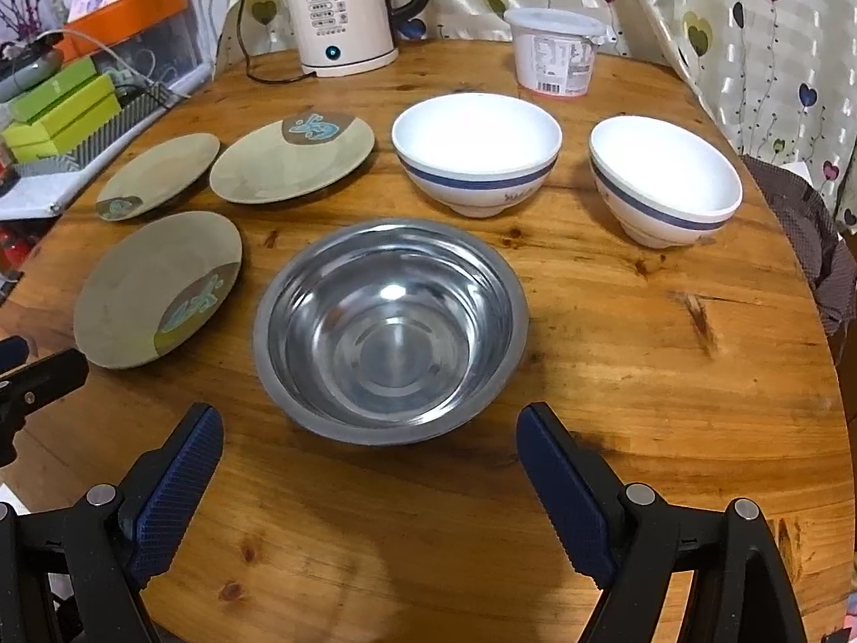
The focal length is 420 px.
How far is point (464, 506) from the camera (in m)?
0.164
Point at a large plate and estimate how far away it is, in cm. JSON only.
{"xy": [297, 155], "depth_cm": 36.7}
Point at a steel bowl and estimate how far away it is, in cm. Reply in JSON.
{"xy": [395, 326], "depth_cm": 23.2}
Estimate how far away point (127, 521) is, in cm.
6.1
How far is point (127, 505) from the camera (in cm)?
6.5
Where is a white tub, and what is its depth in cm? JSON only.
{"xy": [557, 45], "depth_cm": 34.4}
